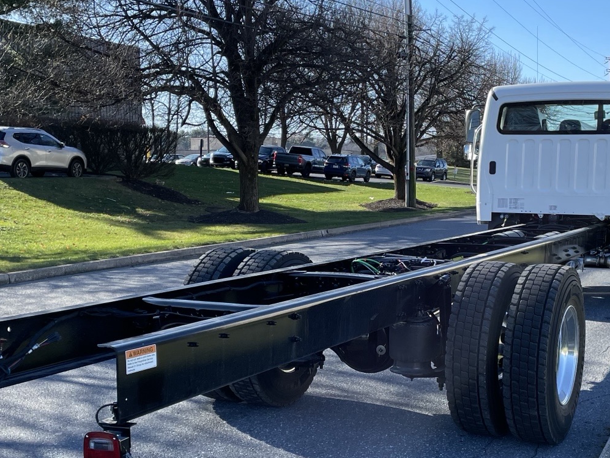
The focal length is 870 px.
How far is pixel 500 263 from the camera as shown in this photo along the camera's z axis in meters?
5.34

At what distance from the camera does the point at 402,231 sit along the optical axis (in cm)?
2315

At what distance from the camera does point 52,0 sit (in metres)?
27.0

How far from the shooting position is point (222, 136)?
26297 mm

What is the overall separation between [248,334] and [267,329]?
153 mm

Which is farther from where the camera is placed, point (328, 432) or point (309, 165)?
point (309, 165)

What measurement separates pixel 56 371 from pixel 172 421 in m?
1.85

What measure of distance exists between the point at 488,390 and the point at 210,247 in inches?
495

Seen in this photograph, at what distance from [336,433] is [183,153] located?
69428mm

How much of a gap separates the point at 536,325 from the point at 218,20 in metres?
19.8

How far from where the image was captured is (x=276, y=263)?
20.4ft

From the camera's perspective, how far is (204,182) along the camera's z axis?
34.2m

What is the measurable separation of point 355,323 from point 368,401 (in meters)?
1.80

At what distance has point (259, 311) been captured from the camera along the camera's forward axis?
376 centimetres

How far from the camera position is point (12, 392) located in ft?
21.3

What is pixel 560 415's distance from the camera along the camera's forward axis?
5.17 meters

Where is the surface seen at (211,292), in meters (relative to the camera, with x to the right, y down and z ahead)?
(-0.56, 0.38, 5.25)

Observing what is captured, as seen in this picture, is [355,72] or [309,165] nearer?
[355,72]

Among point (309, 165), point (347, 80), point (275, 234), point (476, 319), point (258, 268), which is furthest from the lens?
point (309, 165)

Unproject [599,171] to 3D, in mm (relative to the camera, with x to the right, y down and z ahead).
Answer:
(3353, -660, 9682)

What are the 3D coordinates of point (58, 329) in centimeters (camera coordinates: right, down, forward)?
(-115, 47, 412)

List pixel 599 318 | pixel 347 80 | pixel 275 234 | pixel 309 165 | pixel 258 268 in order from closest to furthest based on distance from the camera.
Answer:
pixel 258 268
pixel 599 318
pixel 275 234
pixel 347 80
pixel 309 165

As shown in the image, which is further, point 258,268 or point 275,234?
point 275,234
